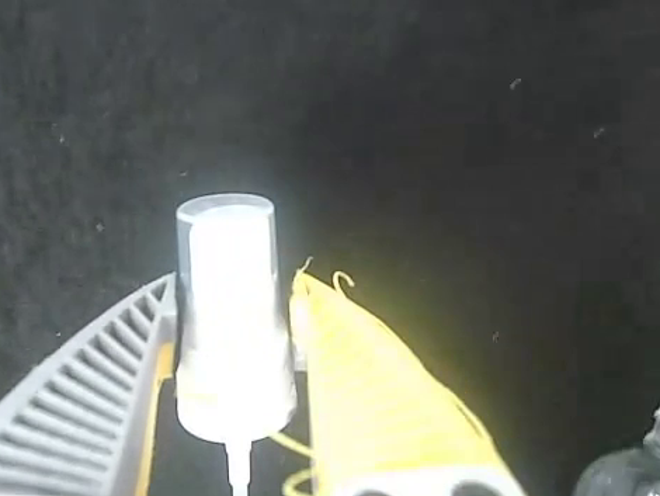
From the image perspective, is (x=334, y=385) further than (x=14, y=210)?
No

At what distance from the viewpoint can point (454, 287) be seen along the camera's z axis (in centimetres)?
17.6

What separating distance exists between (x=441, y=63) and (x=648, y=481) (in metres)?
0.12

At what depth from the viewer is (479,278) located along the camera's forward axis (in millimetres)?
176

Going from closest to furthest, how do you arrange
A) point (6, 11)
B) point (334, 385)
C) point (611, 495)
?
point (334, 385), point (6, 11), point (611, 495)

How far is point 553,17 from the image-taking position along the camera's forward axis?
165 millimetres

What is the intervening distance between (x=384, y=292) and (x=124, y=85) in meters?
0.09

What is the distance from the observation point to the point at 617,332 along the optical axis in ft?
0.60

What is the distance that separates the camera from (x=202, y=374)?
119mm

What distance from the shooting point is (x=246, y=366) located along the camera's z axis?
0.12m

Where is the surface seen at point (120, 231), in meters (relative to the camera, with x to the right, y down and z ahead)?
(-0.055, -0.004, 0.164)

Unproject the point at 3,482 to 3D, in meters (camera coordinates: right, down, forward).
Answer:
(-0.039, 0.028, 0.076)

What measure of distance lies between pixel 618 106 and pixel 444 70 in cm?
4.6

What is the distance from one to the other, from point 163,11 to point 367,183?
2.65 inches

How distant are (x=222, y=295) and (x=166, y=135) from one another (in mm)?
60

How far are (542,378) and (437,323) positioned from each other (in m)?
0.03

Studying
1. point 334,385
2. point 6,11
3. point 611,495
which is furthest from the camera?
point 611,495

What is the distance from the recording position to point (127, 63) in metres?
0.15

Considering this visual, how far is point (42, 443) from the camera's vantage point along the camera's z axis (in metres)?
0.08

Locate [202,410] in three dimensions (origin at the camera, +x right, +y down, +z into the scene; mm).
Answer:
(-24, 30, 120)

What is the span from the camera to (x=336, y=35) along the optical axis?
0.521ft

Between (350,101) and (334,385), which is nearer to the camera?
(334,385)
